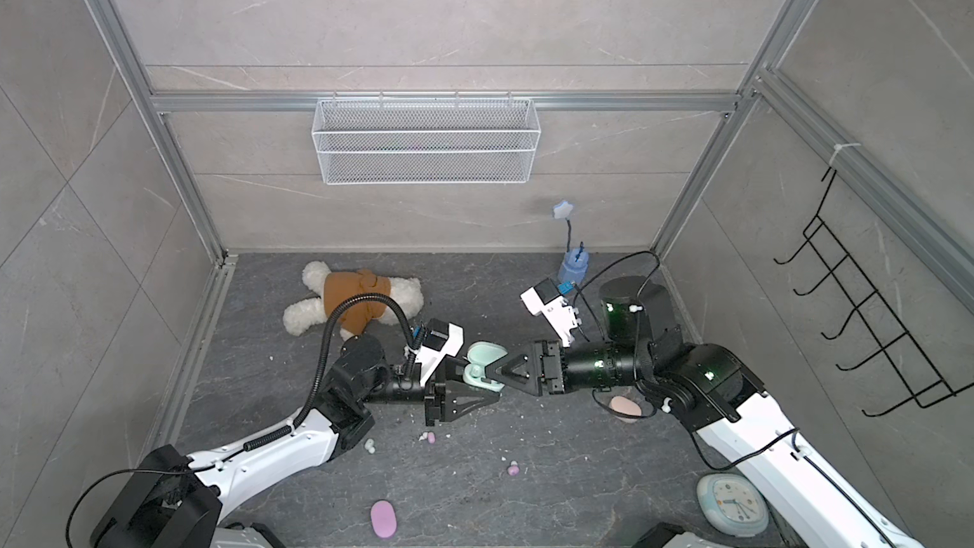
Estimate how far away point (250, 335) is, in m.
1.07
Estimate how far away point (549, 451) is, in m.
0.89
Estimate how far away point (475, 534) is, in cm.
80.1
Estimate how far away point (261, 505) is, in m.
0.83
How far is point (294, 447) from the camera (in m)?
0.54
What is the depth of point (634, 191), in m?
1.13
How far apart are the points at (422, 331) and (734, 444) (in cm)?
34.7
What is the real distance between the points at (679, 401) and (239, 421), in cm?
79.8
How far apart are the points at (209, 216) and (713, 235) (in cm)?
121.2
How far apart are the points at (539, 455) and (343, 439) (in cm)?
45.1
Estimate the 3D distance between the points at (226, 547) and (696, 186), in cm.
117.0
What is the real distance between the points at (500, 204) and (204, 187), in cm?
72.5
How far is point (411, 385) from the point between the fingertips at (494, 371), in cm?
11.6
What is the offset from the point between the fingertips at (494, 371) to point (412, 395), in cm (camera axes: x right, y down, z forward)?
-11.3, 3.5, 0.9
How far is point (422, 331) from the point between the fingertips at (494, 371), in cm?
12.1
